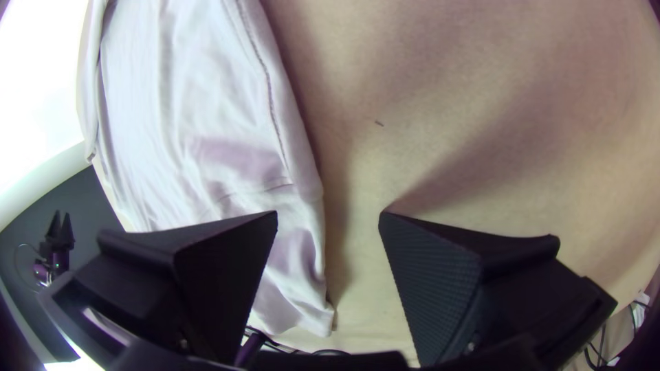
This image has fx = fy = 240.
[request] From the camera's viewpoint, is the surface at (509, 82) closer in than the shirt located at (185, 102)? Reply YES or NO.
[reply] YES.
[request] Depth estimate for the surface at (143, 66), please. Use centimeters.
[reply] I'd say 15.1 centimeters.
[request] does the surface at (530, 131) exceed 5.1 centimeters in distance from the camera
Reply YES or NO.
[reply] YES.
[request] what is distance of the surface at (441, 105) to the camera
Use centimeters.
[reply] About 8.2 centimeters from the camera.
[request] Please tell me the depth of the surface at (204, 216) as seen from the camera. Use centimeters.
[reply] The surface at (204, 216) sits about 18.2 centimeters away.
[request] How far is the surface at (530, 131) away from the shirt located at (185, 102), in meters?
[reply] About 0.194 meters, straight-line.
